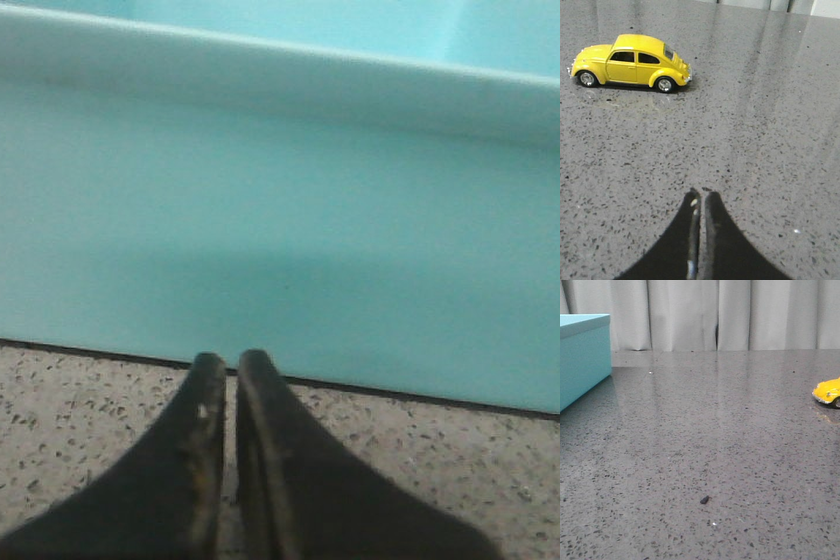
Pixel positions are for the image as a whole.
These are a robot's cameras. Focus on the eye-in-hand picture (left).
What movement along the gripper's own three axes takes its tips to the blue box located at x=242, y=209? right: 0.4 centimetres, up: 3.4 centimetres, forward: 3.7 centimetres
